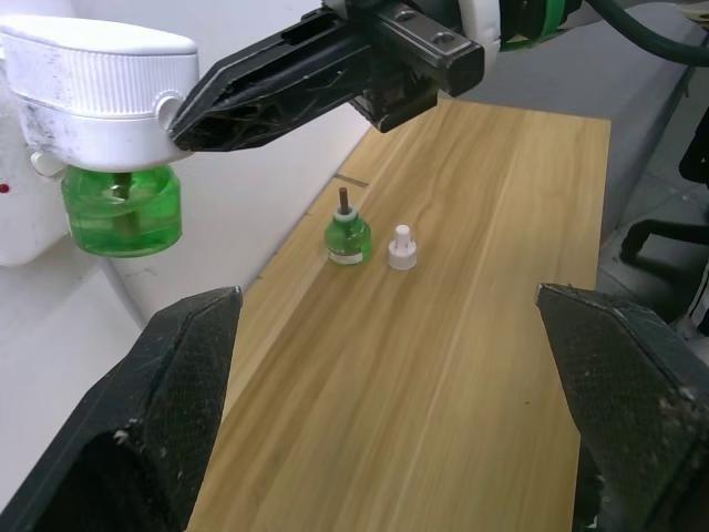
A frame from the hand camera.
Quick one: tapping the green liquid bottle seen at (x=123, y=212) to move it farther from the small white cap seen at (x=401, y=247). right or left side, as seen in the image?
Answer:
right
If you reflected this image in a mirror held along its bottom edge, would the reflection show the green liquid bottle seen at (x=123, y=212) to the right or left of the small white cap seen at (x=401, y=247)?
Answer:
left
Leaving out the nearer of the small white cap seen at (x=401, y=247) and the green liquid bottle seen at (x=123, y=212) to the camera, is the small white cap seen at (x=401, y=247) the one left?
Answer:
yes
